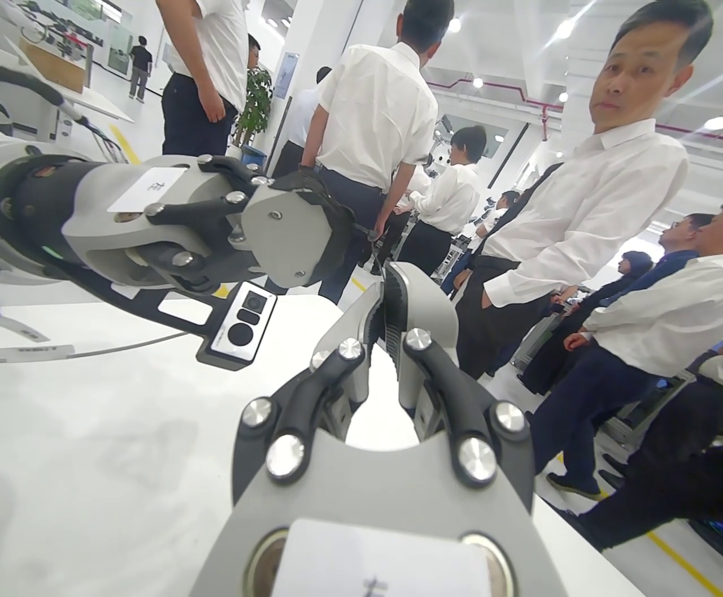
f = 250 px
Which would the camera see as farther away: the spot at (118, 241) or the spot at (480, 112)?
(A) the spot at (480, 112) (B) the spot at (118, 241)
A
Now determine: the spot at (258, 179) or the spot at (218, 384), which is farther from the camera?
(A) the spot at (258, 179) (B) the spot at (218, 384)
B
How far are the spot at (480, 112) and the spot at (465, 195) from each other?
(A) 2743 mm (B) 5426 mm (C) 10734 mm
B
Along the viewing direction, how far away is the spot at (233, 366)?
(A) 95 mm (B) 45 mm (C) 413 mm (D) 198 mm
D
